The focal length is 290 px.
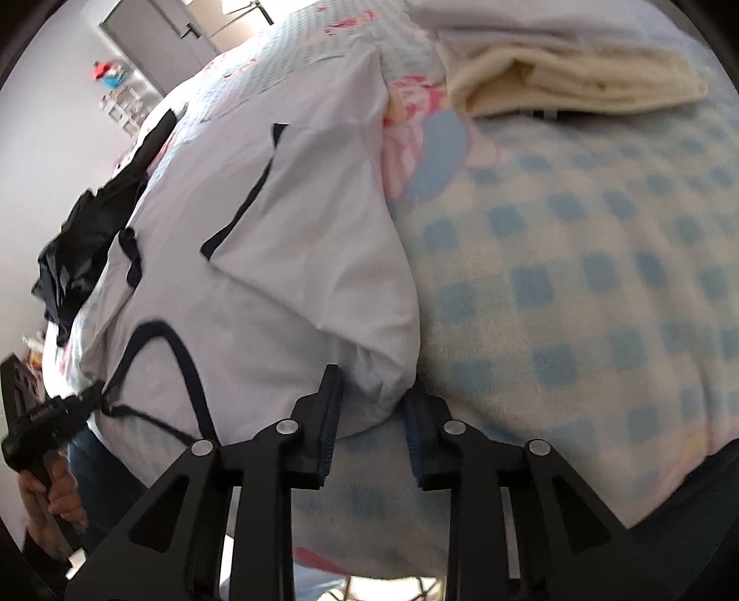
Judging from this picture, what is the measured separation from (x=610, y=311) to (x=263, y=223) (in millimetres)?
177

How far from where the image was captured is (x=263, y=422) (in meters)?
0.116

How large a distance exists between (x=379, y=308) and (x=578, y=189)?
0.357 feet

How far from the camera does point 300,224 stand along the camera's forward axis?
144 millimetres

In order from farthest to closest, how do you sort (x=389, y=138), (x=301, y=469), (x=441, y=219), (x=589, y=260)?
1. (x=389, y=138)
2. (x=441, y=219)
3. (x=589, y=260)
4. (x=301, y=469)

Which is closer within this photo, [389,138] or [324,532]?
[324,532]

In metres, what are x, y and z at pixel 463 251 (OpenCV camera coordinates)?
(0.040, -0.021, 0.113)

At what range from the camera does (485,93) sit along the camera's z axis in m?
0.134

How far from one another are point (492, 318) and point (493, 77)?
0.483 ft

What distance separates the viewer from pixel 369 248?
12.2cm

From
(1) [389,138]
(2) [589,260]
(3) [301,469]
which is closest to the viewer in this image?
(3) [301,469]

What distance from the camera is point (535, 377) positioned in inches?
3.32

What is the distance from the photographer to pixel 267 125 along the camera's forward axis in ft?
0.847

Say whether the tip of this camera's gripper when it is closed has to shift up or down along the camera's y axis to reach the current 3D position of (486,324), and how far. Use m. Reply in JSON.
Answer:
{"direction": "up", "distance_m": 0.028}

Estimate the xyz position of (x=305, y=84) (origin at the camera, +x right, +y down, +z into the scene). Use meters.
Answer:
(-0.081, -0.285, 0.288)

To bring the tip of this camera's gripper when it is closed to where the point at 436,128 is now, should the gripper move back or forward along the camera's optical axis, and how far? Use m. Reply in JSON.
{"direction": "forward", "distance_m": 0.024}

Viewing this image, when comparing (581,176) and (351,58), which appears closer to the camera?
(581,176)

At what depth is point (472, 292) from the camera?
0.105m

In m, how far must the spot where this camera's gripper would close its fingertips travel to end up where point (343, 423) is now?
0.029

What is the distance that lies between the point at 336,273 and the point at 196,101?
0.917 m

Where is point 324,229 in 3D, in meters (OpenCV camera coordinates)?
(-0.022, -0.036, 0.139)

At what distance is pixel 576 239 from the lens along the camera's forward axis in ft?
0.299

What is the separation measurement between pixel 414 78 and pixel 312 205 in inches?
7.55

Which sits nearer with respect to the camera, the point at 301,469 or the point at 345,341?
the point at 301,469

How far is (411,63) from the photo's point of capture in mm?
230

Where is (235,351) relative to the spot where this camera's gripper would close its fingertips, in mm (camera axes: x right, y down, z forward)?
(-69, -11, 5)
